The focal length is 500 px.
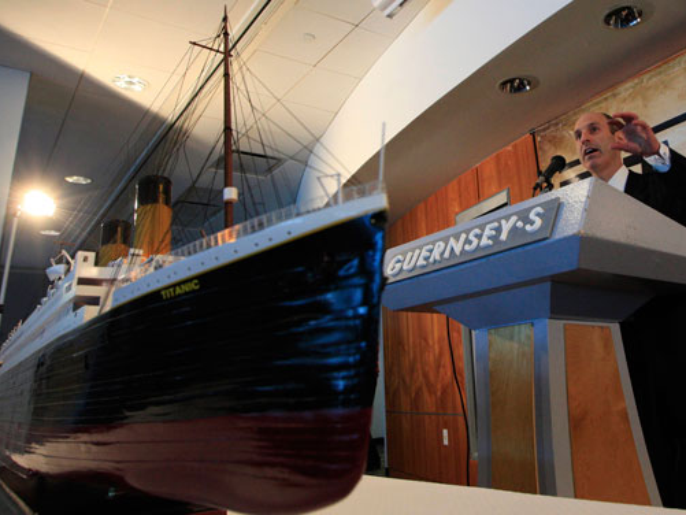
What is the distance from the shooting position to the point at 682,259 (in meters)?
0.78

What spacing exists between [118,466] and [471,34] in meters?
2.68

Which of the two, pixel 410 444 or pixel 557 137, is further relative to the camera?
pixel 410 444

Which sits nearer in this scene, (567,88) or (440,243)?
(440,243)

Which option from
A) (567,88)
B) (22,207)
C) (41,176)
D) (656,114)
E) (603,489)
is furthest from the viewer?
(41,176)

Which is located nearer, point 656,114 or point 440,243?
point 440,243

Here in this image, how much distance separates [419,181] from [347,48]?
1.14 metres

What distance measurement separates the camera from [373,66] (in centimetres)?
372

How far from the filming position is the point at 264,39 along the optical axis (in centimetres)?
336

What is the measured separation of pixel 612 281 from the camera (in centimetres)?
78

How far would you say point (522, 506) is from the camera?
732mm

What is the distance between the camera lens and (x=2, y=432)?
1888 mm

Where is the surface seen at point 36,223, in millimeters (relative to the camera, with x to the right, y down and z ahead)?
(-4143, -455, 6874)

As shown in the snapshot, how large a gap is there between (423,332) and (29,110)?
12.1ft

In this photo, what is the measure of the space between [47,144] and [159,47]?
6.77ft

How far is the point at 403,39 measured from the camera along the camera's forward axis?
336cm

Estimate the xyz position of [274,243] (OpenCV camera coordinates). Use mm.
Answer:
(-93, -20, 682)

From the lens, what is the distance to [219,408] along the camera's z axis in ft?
2.33

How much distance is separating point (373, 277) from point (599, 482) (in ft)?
1.72

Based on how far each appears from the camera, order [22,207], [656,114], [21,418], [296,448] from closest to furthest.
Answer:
[296,448]
[21,418]
[656,114]
[22,207]

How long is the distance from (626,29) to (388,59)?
1.64 meters

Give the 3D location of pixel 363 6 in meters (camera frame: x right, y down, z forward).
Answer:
(0.13, -1.57, 3.09)

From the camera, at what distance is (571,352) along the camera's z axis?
828mm
